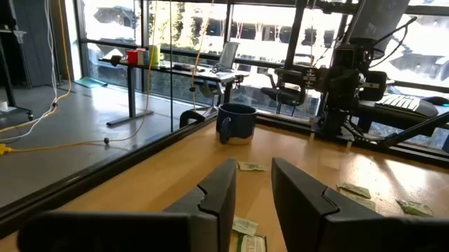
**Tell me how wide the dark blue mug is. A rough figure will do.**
0.10m.

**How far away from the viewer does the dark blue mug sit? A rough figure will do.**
0.57m.

